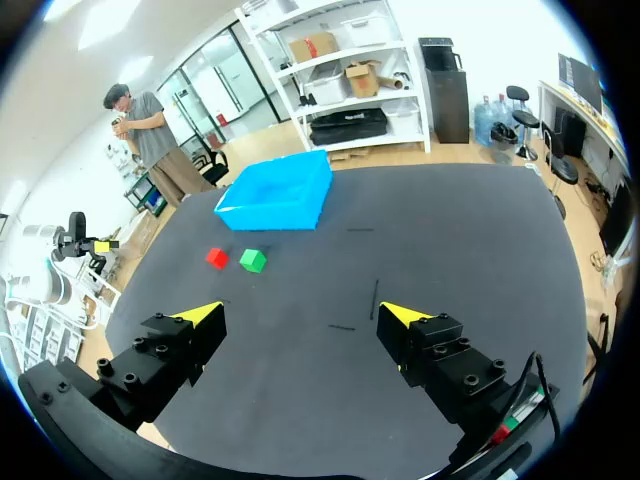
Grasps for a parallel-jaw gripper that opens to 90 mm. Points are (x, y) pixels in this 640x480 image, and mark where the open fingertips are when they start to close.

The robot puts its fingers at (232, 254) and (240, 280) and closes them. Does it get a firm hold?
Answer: No

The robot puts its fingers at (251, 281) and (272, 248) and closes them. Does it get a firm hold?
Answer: Yes

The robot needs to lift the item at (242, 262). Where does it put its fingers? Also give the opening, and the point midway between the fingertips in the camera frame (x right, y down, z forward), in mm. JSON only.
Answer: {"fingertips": [[246, 278], [264, 248]], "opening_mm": 68, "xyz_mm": [-97, 55, 377]}

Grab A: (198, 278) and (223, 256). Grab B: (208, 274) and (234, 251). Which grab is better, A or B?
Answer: B

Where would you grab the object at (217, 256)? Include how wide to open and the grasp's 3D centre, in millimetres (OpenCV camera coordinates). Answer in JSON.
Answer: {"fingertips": [[206, 268], [231, 248]], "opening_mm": 74, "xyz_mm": [-193, 55, 427]}

